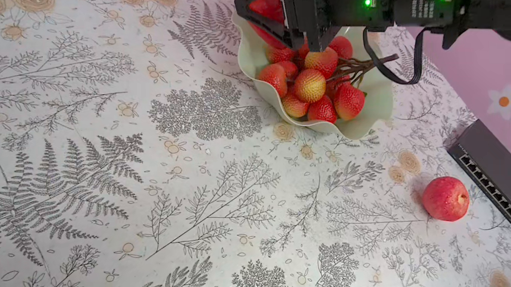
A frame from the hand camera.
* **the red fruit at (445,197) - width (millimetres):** 57
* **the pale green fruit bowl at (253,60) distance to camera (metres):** 0.39
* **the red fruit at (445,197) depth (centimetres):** 43
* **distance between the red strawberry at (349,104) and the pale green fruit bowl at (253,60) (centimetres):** 12
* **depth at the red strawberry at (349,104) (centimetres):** 39
